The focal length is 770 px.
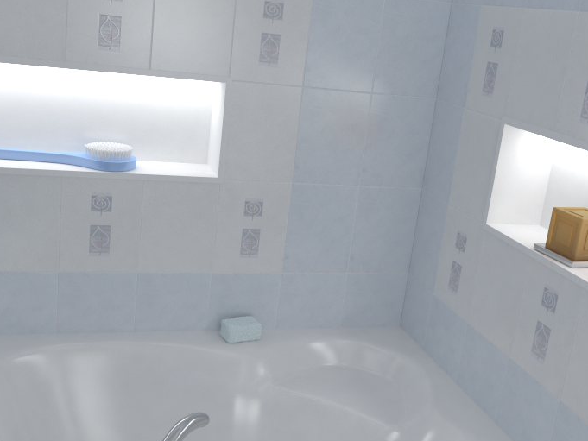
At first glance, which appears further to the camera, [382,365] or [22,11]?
[382,365]

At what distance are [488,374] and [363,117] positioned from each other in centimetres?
97

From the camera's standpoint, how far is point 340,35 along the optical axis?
8.40 ft

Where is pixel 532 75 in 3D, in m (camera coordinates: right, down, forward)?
(0.68, -0.42, 2.17)

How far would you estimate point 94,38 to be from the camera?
2.35m

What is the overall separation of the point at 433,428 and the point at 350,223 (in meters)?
0.81

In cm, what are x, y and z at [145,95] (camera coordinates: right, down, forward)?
(-51, -43, 263)

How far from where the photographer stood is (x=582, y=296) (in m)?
1.94

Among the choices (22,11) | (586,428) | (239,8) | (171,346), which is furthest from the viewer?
(171,346)

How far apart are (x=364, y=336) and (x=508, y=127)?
0.97m

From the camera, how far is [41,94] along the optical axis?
2.53 meters

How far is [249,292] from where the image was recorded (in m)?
2.74

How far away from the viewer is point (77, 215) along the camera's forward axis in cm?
249

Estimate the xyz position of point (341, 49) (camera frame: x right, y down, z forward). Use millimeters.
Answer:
(161, -576, 2576)

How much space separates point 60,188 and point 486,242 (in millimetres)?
1356

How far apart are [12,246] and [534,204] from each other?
65.3 inches

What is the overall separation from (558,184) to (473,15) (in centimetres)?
63

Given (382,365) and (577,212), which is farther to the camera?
(382,365)

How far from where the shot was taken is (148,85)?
8.60 feet

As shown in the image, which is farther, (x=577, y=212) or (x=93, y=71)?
(x=93, y=71)

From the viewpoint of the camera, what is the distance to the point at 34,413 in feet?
7.98

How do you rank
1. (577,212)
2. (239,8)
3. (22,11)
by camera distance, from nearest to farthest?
(577,212), (22,11), (239,8)

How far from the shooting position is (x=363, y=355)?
2775mm
